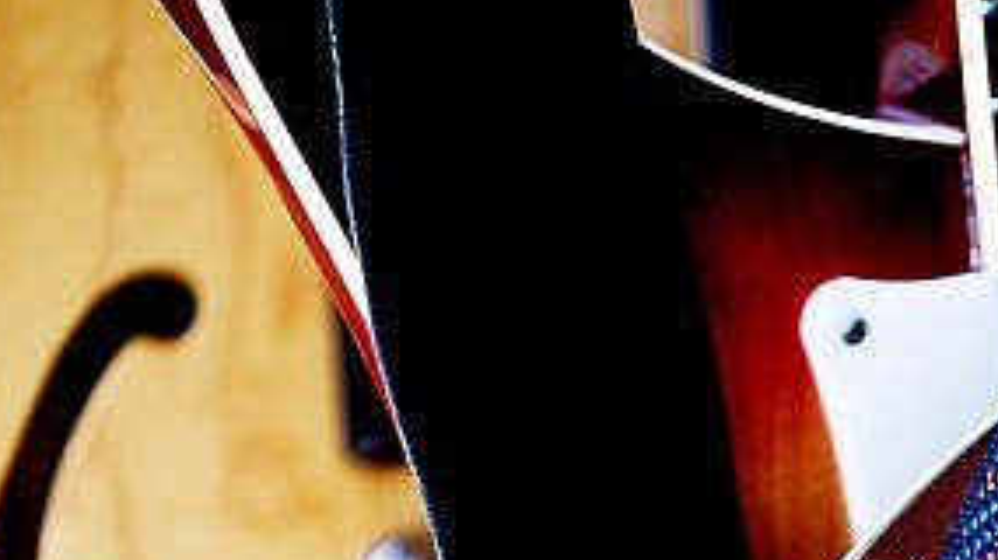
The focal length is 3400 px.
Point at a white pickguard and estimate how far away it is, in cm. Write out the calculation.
Position in the image: (915, 376)
Opposite edges: (838, 474), (996, 271)
Size in the image = sqrt((996 - 838)^2 + (474 - 271)^2) = 257 px
Physical size ≈ 5.7 cm
Depth = focal length * physical size / size in the image = 3400 * 5.7 / 257 = 75.4 cm
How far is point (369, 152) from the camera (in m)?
0.72
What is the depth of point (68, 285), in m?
0.88
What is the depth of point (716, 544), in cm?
77.9
